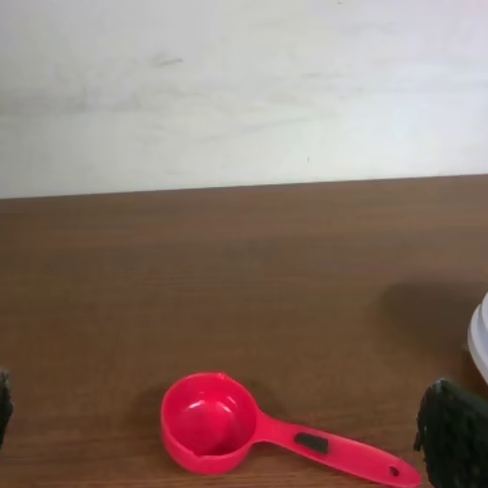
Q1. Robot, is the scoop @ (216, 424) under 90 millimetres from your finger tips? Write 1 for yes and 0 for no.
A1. 0

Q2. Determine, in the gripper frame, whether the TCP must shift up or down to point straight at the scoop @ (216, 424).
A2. down

